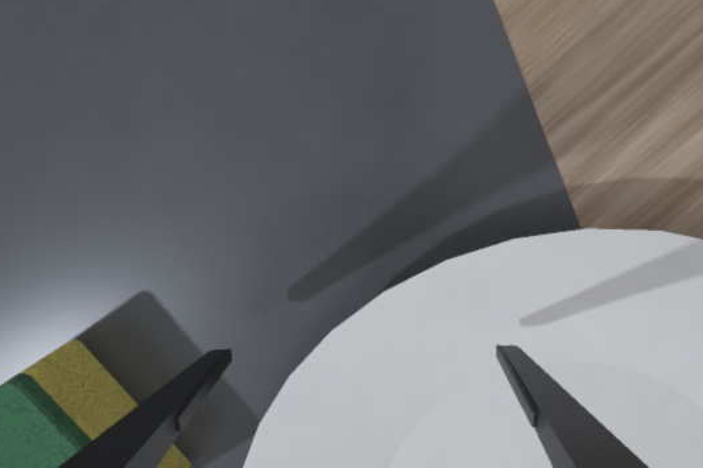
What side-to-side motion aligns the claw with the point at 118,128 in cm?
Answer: 8.8 cm left
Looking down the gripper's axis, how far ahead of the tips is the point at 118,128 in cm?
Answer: 1.9 cm
